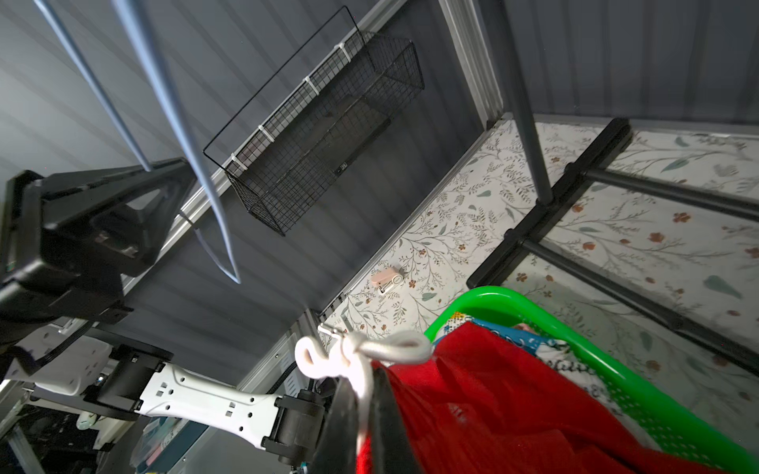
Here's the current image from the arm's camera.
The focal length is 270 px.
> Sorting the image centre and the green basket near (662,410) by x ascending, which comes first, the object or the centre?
the centre
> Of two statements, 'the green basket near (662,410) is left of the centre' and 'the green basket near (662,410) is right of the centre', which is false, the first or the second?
the first
